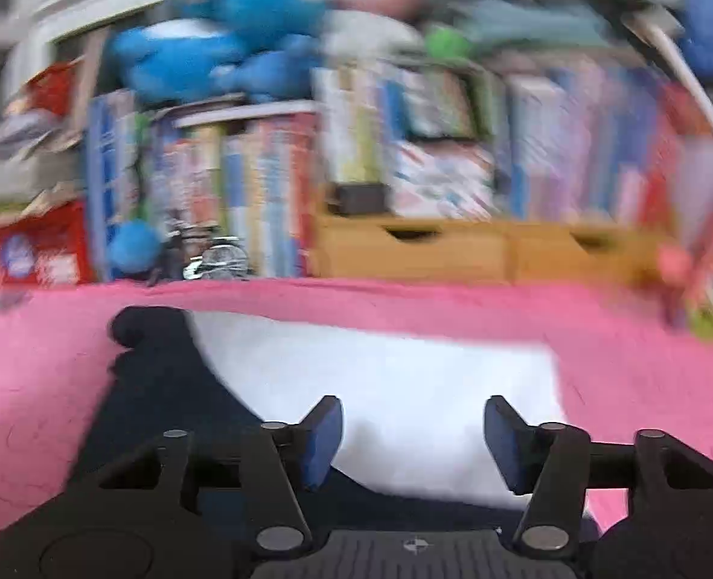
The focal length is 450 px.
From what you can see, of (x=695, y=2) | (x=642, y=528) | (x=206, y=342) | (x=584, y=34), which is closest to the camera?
(x=642, y=528)

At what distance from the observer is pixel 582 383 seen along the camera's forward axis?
13.02 inches

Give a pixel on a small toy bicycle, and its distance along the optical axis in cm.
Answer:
(205, 258), 60.8 cm

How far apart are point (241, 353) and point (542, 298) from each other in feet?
1.216

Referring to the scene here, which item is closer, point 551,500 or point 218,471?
point 551,500

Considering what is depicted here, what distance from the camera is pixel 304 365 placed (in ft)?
0.898

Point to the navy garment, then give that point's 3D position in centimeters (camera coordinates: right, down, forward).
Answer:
(163, 384), at (-11.4, 5.4, 24.3)

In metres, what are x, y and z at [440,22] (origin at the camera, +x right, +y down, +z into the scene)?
(0.117, -0.413, 0.603)

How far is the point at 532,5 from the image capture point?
22.12 inches

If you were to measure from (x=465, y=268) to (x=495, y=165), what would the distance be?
5.41 inches

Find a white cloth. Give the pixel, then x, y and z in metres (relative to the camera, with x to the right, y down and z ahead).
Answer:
(405, 373), at (0.029, 0.051, 0.273)

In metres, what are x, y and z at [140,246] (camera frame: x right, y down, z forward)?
(-0.299, -0.060, 0.575)

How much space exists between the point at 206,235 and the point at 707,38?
0.748 m

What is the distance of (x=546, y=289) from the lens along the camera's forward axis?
1.725 ft

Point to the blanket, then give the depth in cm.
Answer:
(676,397), 29.3 cm

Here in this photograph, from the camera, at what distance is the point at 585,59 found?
0.498 m

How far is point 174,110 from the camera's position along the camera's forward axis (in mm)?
569

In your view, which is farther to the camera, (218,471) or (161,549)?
(218,471)

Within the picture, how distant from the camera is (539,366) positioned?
0.288 metres

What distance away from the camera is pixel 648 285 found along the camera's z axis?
513mm

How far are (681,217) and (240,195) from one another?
0.611 meters
